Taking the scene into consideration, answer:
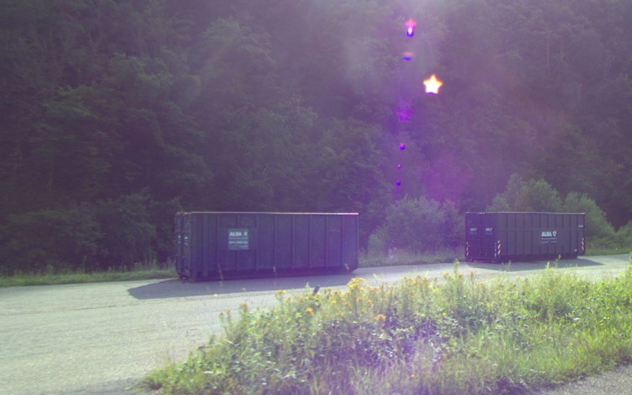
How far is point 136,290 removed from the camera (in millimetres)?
20409

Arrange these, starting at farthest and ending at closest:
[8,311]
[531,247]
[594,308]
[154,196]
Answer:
[154,196]
[531,247]
[8,311]
[594,308]

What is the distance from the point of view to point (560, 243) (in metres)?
31.9

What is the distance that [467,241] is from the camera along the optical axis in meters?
31.6

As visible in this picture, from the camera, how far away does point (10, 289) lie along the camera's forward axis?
70.5 feet

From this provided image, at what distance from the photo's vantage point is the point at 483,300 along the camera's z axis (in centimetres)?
687

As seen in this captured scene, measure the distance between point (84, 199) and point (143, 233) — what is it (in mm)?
11223

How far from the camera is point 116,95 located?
251 feet

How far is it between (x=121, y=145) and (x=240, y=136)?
15646 millimetres

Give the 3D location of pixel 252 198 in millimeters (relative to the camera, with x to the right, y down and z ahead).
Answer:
(-7769, 200, 76745)

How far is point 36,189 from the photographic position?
69628 millimetres

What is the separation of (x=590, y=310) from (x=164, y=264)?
77.4ft

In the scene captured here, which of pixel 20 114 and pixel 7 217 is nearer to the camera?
pixel 7 217

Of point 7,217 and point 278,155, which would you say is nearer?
point 7,217

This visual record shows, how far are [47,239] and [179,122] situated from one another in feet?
81.6

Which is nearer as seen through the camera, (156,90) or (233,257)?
(233,257)

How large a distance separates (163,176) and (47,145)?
12.5 metres

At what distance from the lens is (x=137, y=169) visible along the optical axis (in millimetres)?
79133

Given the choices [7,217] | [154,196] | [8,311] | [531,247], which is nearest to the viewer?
[8,311]

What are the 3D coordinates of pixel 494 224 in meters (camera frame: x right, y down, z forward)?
(9.21, 1.31, 30.15)

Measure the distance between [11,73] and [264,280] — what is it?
6307 cm

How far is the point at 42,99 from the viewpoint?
7081cm

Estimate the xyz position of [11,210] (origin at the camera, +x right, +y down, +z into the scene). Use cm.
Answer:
(-3128, 144, 6715)
